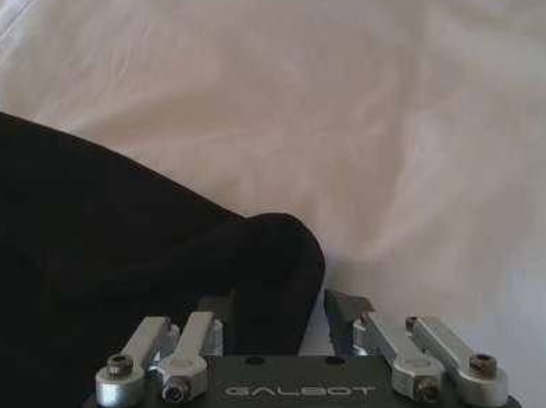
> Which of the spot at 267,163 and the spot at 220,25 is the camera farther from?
the spot at 220,25
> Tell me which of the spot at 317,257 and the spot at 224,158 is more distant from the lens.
the spot at 224,158
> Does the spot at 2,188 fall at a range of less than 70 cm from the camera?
yes
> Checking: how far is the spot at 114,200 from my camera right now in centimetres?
27.7 cm
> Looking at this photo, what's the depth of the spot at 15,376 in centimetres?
20.4 cm
